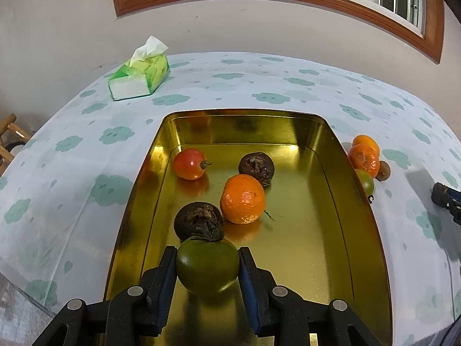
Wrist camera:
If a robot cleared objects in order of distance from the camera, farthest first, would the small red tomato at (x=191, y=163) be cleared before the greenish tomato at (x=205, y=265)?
Yes.
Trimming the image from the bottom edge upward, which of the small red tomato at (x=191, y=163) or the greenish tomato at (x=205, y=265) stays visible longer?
The small red tomato.
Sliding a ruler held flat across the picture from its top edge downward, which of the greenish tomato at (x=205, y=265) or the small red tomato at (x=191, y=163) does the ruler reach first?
The small red tomato.
